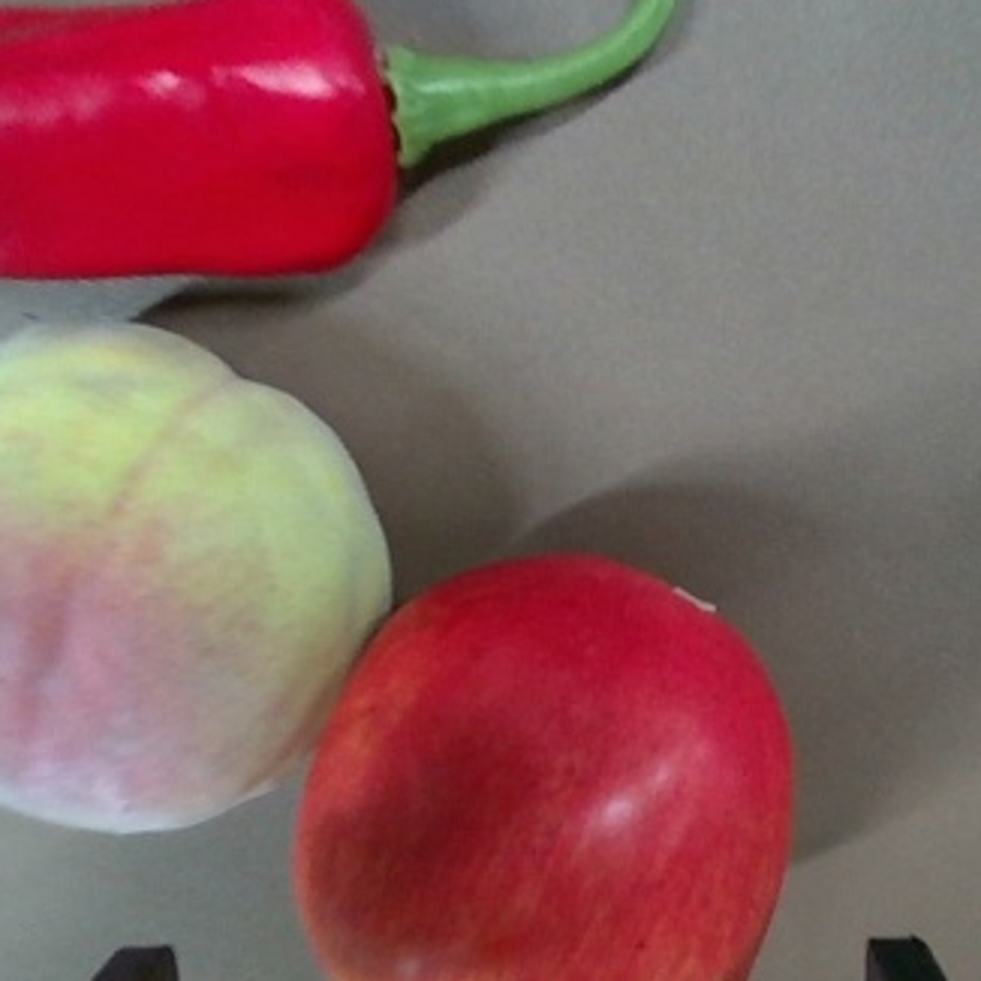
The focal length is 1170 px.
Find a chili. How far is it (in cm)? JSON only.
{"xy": [230, 130], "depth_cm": 15.2}
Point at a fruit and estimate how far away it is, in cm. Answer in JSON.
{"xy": [109, 573], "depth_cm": 14.7}
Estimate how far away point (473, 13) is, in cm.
18.2
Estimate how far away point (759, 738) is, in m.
0.154
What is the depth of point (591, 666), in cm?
14.6
